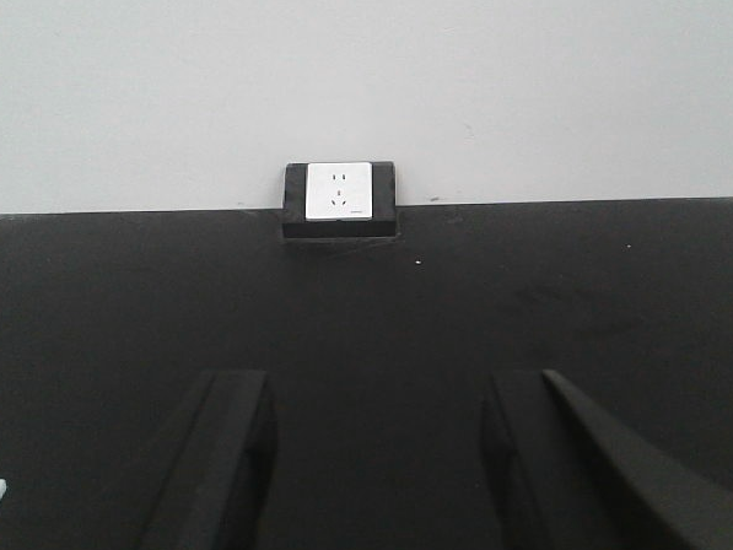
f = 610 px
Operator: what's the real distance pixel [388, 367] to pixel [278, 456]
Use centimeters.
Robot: 13.4 cm
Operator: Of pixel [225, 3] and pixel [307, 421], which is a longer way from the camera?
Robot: pixel [225, 3]
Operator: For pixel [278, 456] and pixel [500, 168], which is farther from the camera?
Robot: pixel [500, 168]
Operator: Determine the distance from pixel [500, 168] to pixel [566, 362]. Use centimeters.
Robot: 33.7 cm
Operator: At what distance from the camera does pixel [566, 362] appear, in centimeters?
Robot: 56.7 cm
